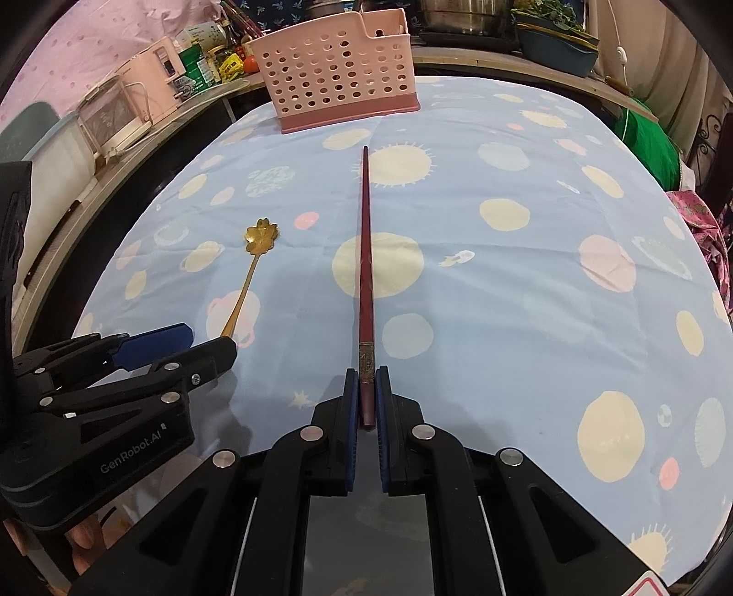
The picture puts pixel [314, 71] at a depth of 24.3 cm.
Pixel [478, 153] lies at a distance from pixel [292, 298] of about 19.8 cm.
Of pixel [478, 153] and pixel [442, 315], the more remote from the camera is pixel [478, 153].
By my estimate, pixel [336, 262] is 17.1 cm from the camera.
